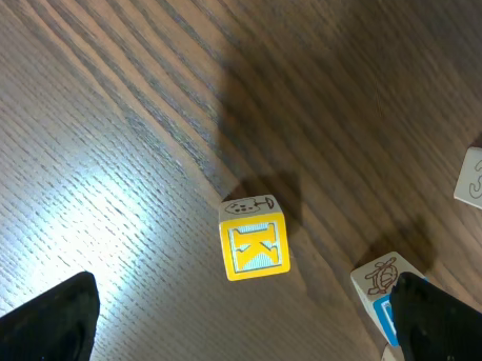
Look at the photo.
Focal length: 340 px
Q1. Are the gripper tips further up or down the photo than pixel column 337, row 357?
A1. up

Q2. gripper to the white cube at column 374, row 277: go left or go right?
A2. right

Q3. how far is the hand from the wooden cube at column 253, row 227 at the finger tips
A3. 6.0 centimetres

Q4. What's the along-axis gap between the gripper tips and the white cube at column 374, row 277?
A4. 6.9 centimetres

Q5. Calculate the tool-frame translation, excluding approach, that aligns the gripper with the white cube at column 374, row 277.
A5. 7.2 centimetres to the right / 5.9 centimetres down

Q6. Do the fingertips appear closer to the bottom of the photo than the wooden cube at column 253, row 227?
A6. yes

